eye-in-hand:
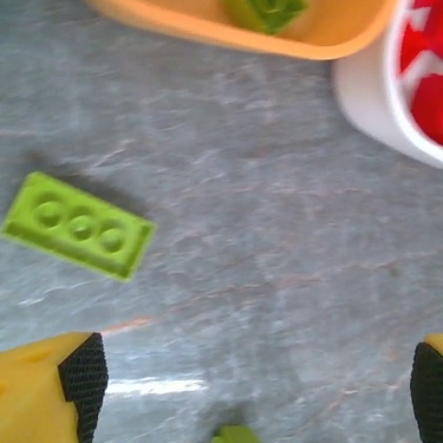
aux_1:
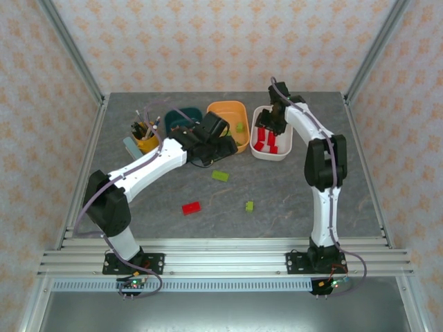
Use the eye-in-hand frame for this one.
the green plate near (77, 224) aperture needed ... 3.3 cm
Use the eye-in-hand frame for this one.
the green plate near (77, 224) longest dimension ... 6.4 cm
